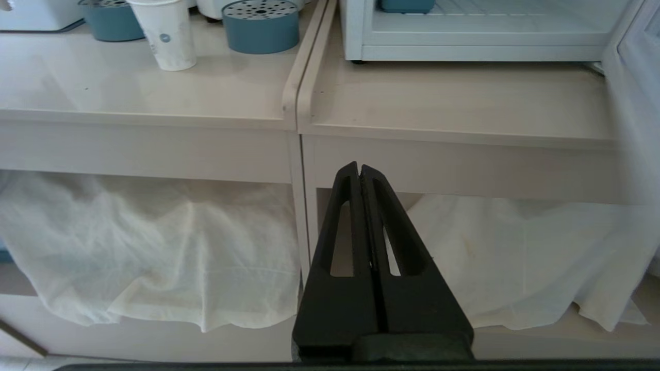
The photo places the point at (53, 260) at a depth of 75 centimeters.
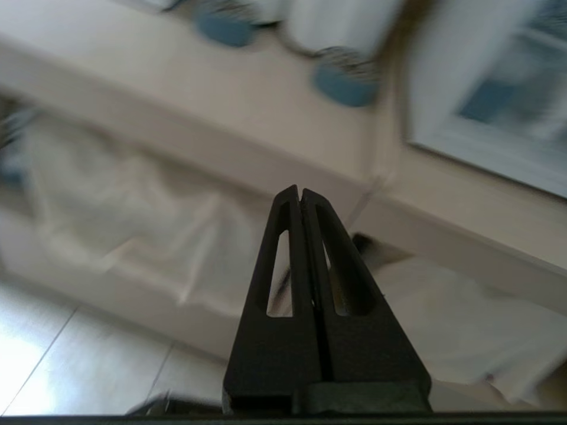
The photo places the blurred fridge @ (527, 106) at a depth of 77 centimeters.
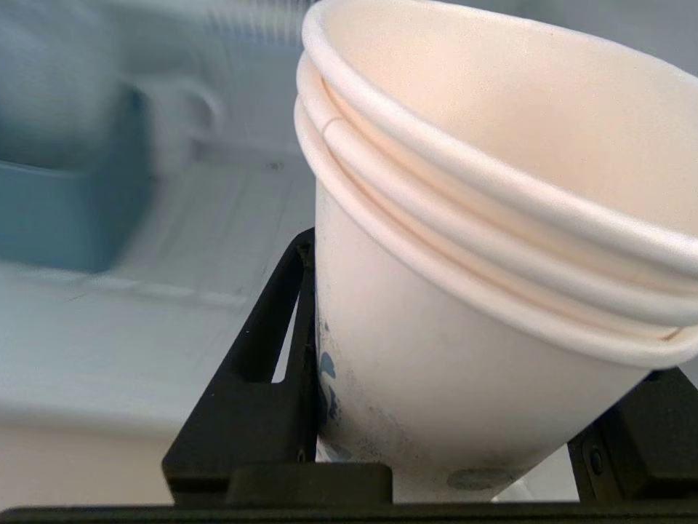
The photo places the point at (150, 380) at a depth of 25 centimeters.
